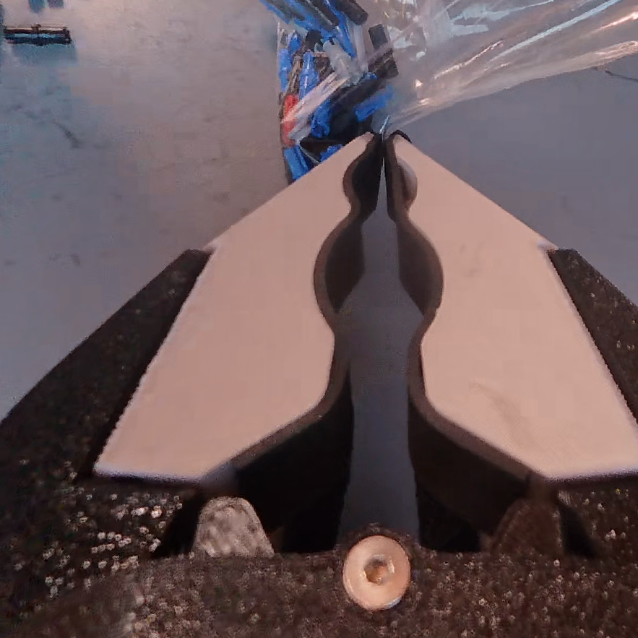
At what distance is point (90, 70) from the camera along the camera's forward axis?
0.552 feet

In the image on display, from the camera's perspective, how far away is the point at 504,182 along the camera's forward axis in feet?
0.559

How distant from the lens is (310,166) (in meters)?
0.163

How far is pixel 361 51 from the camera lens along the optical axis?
16.5 centimetres

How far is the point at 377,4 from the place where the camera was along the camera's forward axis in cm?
17.5

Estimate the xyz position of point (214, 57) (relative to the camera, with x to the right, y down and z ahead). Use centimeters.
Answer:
(-3.2, -8.2, 17.1)

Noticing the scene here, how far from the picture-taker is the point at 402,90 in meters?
0.168

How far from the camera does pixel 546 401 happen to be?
0.239 feet

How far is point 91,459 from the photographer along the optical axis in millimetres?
74

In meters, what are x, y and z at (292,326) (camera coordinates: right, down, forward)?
(-0.003, 0.000, 0.086)

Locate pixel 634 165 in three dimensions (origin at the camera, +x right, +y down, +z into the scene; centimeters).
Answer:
(10.4, -5.1, 17.4)

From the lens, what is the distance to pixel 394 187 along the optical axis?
0.389 ft
